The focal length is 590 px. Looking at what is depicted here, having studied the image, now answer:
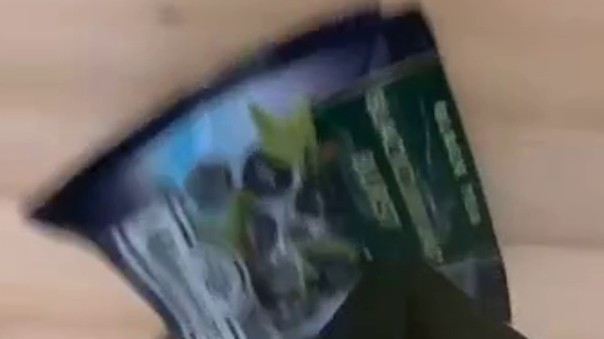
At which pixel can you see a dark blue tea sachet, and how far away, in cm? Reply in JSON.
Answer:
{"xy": [296, 201], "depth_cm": 10.5}

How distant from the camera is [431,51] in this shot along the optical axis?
0.320ft

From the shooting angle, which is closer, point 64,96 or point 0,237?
point 64,96

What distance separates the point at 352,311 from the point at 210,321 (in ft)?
0.12

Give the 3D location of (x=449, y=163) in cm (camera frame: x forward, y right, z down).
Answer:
(10.5, 2.7, -0.1)

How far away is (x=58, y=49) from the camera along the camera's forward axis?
110 mm

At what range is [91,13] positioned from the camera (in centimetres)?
10.6

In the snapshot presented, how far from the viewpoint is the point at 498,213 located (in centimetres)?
11.2

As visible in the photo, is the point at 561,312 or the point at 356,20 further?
the point at 561,312

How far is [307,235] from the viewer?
4.19 inches

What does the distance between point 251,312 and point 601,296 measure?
0.239ft

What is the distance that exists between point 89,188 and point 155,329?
0.06 m

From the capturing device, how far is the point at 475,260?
0.11 meters

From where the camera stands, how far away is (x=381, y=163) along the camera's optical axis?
0.10 meters

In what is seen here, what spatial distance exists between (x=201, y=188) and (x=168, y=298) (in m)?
0.02

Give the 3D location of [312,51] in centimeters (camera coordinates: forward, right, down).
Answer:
(9.8, 0.2, -2.0)

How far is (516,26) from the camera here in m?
0.10
